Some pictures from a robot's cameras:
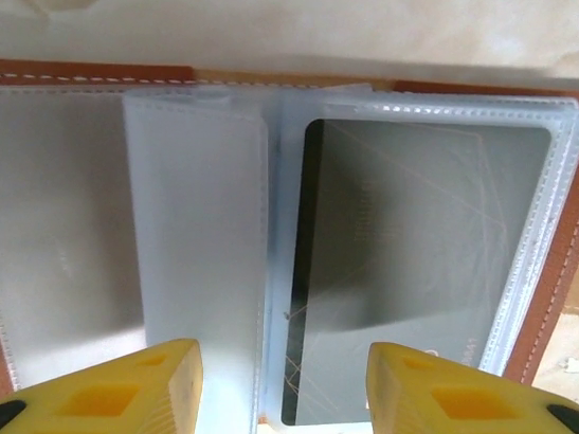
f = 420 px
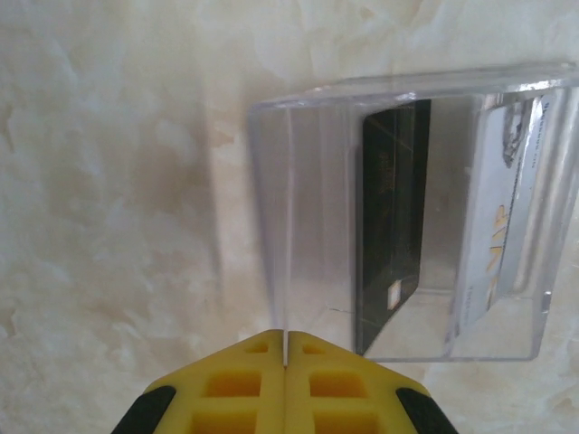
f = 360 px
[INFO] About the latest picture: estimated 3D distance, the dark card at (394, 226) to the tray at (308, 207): 4.3 cm
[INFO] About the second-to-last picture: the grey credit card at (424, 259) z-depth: 9.9 cm
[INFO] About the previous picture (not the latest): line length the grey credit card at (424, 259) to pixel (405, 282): 0.7 cm
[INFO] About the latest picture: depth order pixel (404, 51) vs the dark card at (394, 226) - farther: The dark card at (394, 226)
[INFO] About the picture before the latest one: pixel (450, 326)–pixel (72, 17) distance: 11.3 cm
